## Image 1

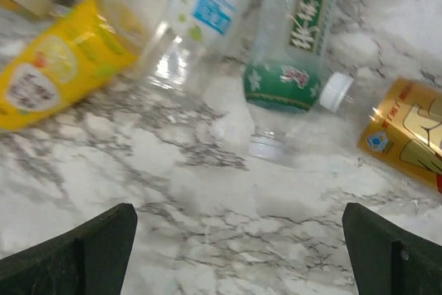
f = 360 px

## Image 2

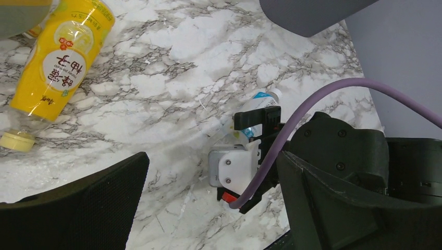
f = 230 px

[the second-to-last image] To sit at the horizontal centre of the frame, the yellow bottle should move right.
